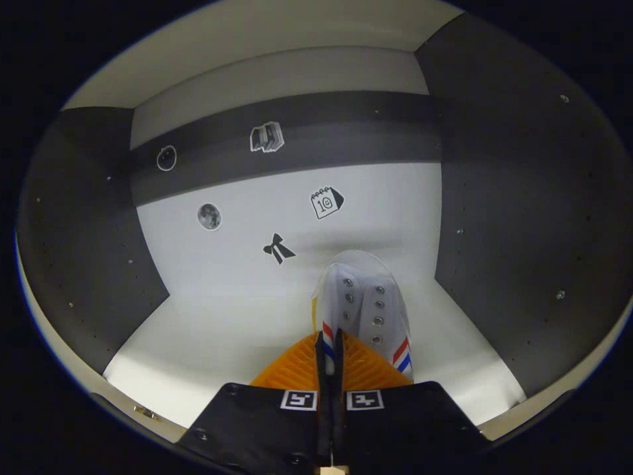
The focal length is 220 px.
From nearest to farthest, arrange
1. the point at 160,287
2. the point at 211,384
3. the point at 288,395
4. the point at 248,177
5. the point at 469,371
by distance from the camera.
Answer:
the point at 288,395 → the point at 469,371 → the point at 211,384 → the point at 248,177 → the point at 160,287

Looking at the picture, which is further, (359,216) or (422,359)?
(359,216)

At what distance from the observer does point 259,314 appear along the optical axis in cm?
27.3

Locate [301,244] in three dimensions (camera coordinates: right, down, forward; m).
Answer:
(-0.019, 0.010, 0.275)

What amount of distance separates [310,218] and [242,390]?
0.737 feet

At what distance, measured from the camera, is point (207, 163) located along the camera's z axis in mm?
235

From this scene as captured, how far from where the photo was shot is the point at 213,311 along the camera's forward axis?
0.925 feet

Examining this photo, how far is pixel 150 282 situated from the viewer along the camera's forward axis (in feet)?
0.918

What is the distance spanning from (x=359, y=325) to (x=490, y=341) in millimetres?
155

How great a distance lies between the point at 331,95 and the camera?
20.1 centimetres

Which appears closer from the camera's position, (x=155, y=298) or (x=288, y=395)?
(x=288, y=395)

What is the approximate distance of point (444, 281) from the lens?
0.263 m

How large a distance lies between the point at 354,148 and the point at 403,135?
0.218 ft

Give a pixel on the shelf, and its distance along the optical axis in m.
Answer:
(222, 316), 0.269 m

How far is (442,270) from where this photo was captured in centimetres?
26.7

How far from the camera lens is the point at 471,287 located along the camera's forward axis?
192 millimetres

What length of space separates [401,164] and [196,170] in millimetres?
268

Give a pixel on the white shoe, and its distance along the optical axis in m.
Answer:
(364, 297), 0.157 m

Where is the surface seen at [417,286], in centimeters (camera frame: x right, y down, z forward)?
(15.3, 8.4, 28.7)
